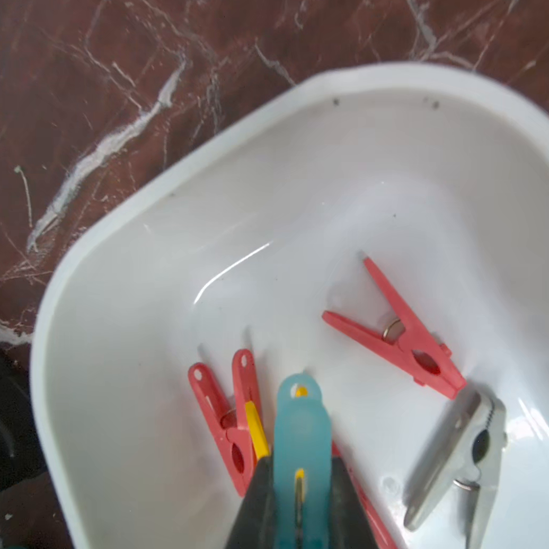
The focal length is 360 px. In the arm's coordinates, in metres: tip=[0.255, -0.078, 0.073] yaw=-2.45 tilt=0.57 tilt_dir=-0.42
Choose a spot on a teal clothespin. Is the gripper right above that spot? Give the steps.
Teal clothespin: pixel (303, 436)
Going straight down, the gripper lands at: (300, 475)
Error right in the picture ≈ 0.004 m
Error up in the picture ≈ 0.016 m
Picture right, in the arm's axes = (cos(yaw), sin(yaw)) = (cos(-2.45), sin(-2.45)) = (-0.770, -0.638)
Picture up, in the arm's axes = (-sin(yaw), cos(yaw)) = (0.638, -0.770)
Move = error right × picture right + error up × picture up = 0.004 × (-0.770, -0.638) + 0.016 × (0.638, -0.770) = (0.007, -0.015) m
Goal = tip + move = (0.255, -0.078) + (0.007, -0.015) = (0.262, -0.093) m
Length of the move = √(0.007² + (-0.015)²) = 0.017 m
Lined up (within 0.02 m)? 0.017 < 0.02, so yes
